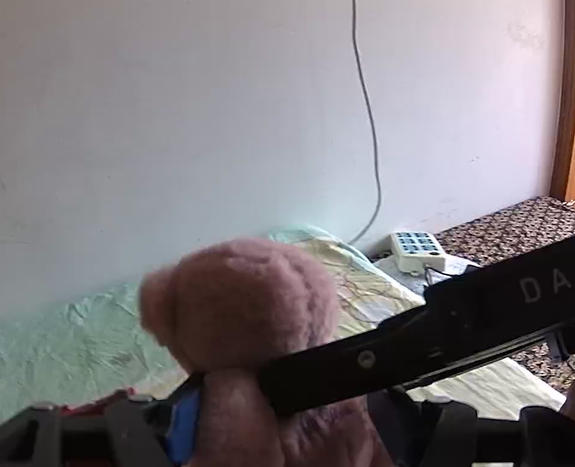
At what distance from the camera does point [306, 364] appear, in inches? Around 5.0 inches
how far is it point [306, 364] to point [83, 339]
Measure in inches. Around 21.6 inches
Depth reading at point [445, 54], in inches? Around 35.0 inches
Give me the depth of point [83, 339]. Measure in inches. Around 22.7 inches
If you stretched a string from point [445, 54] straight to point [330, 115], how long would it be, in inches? Around 12.9 inches
